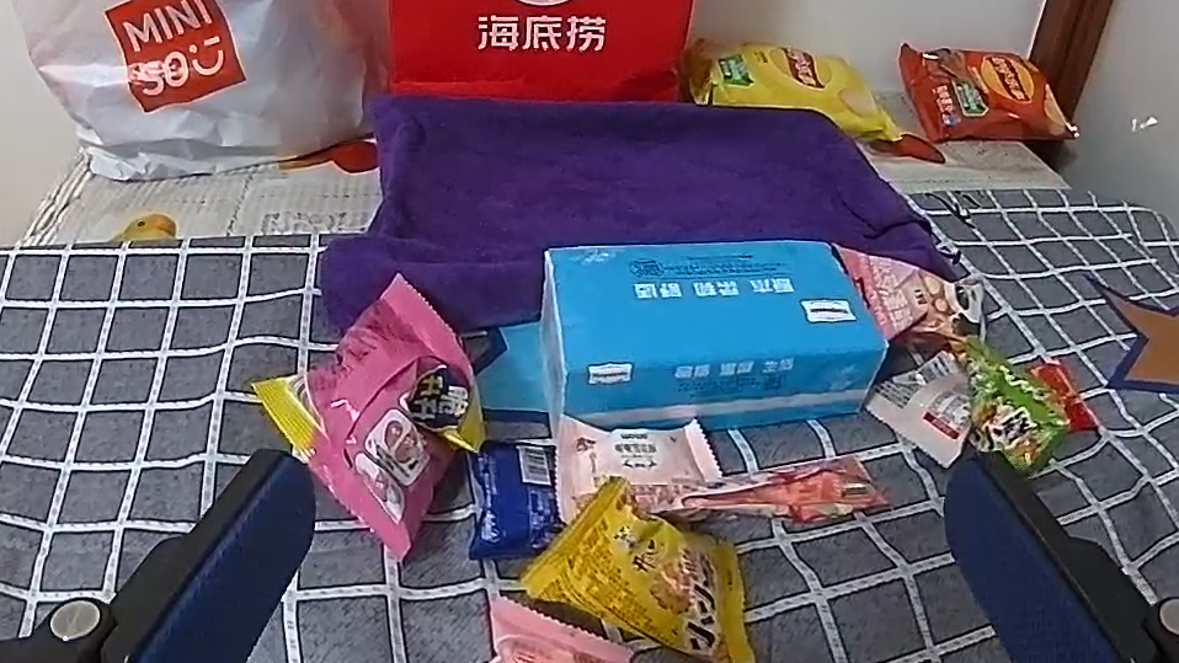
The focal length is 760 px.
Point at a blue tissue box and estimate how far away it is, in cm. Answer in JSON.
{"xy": [716, 332], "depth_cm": 33.7}
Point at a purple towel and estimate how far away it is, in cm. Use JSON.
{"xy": [491, 182], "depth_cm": 51.6}
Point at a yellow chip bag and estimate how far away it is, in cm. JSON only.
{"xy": [628, 566], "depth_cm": 24.9}
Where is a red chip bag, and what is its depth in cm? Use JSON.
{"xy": [963, 94], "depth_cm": 68.5}
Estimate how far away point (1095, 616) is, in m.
0.064
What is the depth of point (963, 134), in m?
0.680
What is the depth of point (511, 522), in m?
0.289
